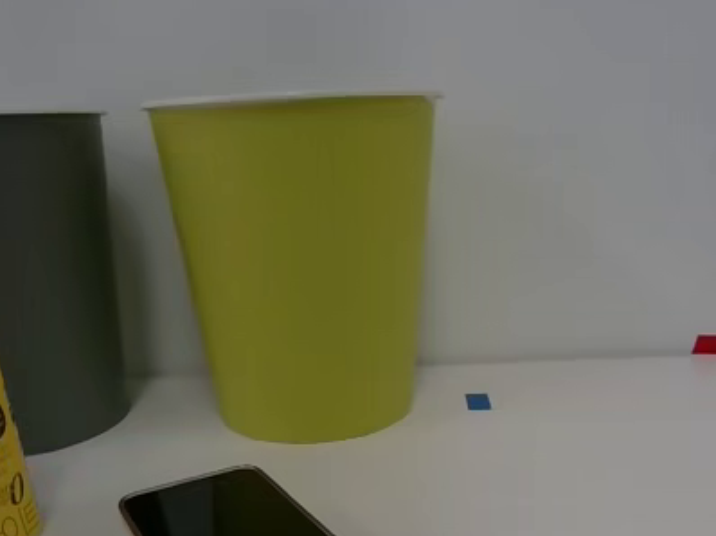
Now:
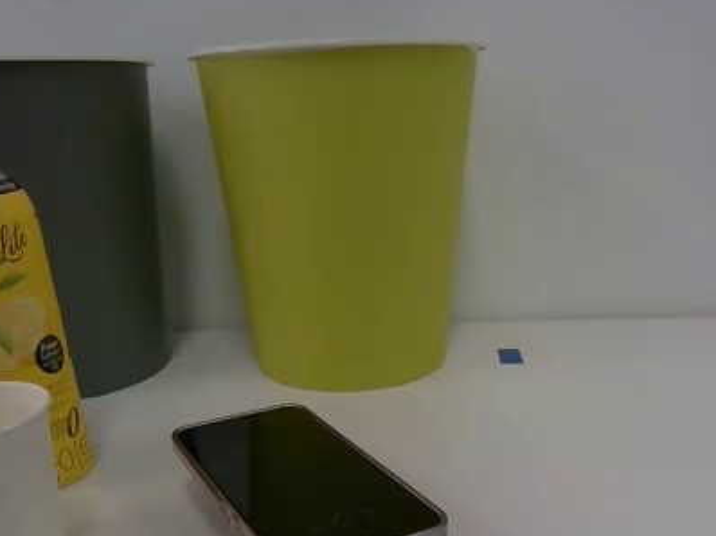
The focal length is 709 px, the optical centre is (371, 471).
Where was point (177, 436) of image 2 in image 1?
[123, 504]
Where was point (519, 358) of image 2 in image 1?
[487, 404]
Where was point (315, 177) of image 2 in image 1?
[270, 229]
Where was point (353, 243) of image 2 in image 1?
[312, 295]
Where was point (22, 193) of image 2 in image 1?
out of view
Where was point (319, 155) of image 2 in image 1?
[273, 207]
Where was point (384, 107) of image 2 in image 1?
[338, 158]
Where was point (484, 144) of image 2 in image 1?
[448, 188]
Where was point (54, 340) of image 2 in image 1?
out of view
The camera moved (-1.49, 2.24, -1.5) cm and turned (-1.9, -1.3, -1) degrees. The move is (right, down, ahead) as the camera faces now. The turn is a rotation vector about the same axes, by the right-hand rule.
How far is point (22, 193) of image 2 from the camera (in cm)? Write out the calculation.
In image 1: out of view, so can't triangulate
Estimated depth ~ 35.9 cm
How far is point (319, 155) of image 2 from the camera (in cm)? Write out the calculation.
In image 1: (273, 207)
Lens distortion: small
Corrected for the turn = (273, 207) rotated by (1.9, 1.3, 1) degrees = (293, 179)
Shift in x = 293 - 319 = -26 px
Pixels from centre = 293 - 371 = -78 px
Depth = (focal length * move right - pixels from centre * move ahead) / shift = (709 * (-1.49) - (-78) * (-1.5)) / (-26) = (-1056.41 - 117) / (-26) = -1173.41 / (-26) = 45.1 cm
